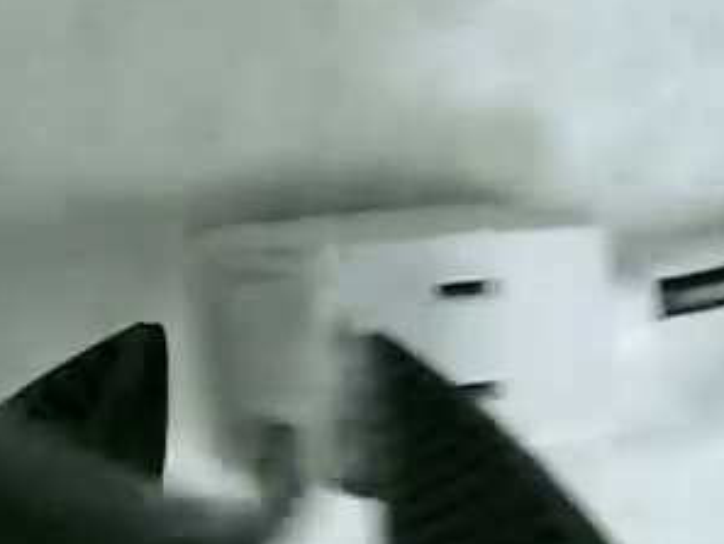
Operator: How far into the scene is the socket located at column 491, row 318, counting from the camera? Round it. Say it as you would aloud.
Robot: fifteen centimetres
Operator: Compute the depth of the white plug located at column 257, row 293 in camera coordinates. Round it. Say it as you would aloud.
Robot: fourteen centimetres
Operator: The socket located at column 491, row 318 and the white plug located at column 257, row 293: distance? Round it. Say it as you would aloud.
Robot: three centimetres
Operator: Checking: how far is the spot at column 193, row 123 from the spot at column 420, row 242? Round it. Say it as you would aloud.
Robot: three centimetres
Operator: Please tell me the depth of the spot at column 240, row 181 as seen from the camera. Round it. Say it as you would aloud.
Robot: fifteen centimetres
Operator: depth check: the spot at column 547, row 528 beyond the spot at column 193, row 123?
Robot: nope
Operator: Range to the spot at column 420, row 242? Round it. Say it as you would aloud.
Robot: fourteen centimetres
